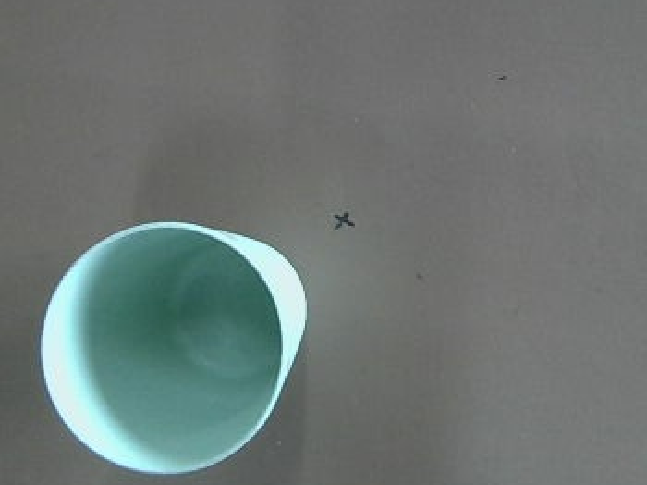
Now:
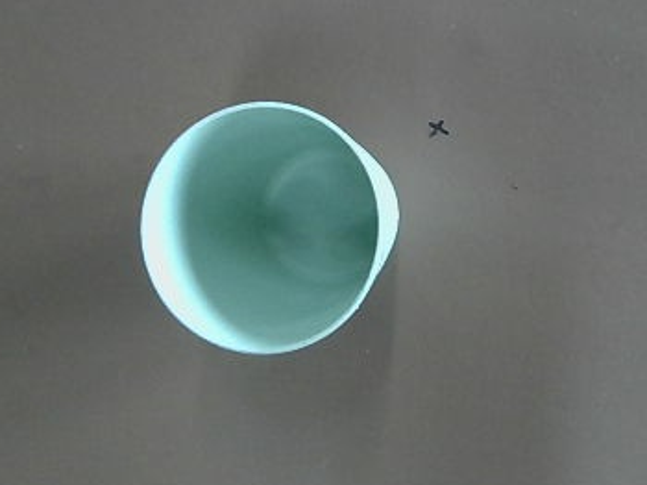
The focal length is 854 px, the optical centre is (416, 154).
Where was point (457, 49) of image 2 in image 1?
[360, 142]
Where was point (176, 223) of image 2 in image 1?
[78, 340]
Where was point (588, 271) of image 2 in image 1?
[493, 355]
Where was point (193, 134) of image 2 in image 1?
[90, 257]
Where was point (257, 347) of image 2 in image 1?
[165, 465]
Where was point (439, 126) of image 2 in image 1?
[344, 218]
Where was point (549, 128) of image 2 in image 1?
[452, 218]
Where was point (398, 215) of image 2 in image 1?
[305, 311]
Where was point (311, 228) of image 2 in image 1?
[219, 323]
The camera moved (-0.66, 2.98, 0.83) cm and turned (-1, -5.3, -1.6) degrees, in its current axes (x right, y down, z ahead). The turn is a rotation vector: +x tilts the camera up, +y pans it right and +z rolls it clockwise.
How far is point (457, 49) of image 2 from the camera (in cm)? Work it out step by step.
In image 1: (360, 142)
Lens distortion: small
Corrected for the turn = (360, 142) rotated by (1, 5.3, 1.6) degrees = (440, 127)
Shift in y = 127 - 49 = 78 px
Pixels from centre = 127 - 154 = -27 px
Depth = (focal length · move down - pixels from centre · move ahead) / shift = (854 · 2.98 - (-27) · 0.83) / 78 = (2544.92 - (-22.41)) / 78 = 2567.33 / 78 = 32.9 cm
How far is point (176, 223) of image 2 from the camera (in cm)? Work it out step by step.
In image 1: (78, 340)
Lens distortion: small
Corrected for the turn = (78, 340) rotated by (1, 5.3, 1.6) degrees = (163, 311)
Shift in y = 311 - 223 = 88 px
Pixels from centre = 311 - 154 = 157 px
Depth = (focal length · move down - pixels from centre · move ahead) / shift = (854 · 2.98 - 157 · 0.83) / 88 = (2544.92 - 130.31) / 88 = 2414.61 / 88 = 27.4 cm
